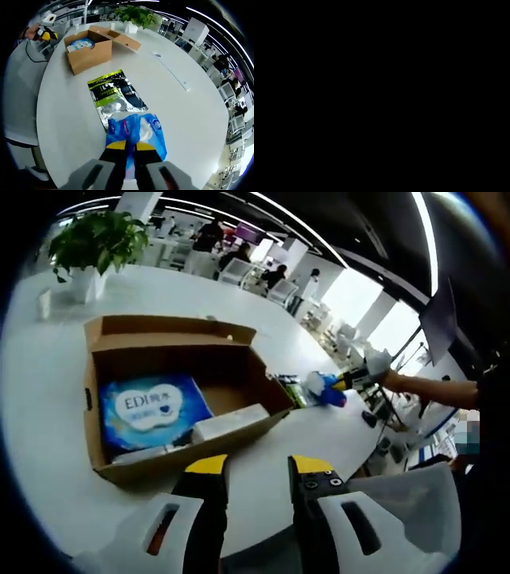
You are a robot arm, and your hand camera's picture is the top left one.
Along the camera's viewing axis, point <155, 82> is 11 in out.
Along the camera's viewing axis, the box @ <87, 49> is 7 in out.
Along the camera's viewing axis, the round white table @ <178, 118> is 9 in out.
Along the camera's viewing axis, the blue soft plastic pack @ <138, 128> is 4 in out.
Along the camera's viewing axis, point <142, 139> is 4 in out.
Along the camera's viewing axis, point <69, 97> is 8 in out.
